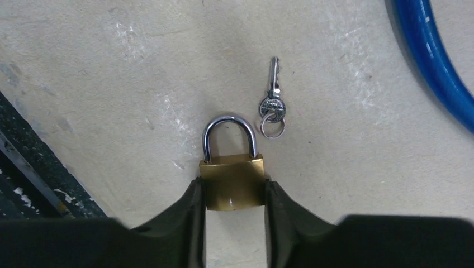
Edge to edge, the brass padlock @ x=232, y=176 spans 36mm.
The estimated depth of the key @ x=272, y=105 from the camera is 134mm.
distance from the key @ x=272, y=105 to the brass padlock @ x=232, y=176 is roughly 46mm
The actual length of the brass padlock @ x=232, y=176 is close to 55mm.
